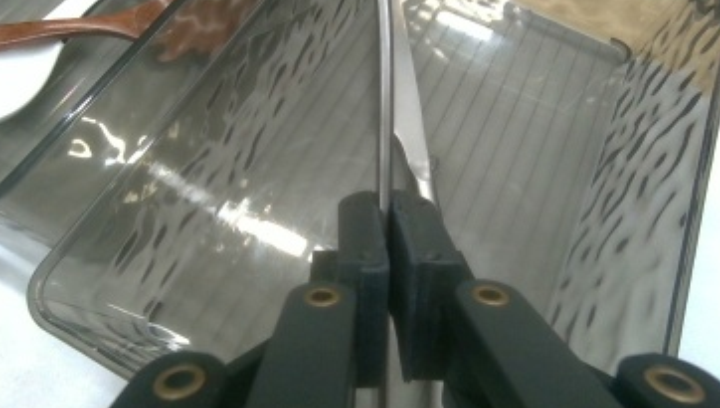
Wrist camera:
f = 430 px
which is deeper the point at [631, 235] or the point at [88, 281]
point at [631, 235]

Find the distance between the point at [599, 134] and the camera. (in cm) Number only.
23.3

Camera distance of the point at [522, 74] (cm)? Number only.
24.3

Distance from the point at [522, 74] to the point at [88, 281] (cm)? Number only.
22.8

Based on this photo, what's the distance between the point at [631, 235] and the point at [420, 130] (cm)? Number only.
10.0

Looking at this photo, what's the depth of the point at [122, 118] (cm)? Number only.
13.8

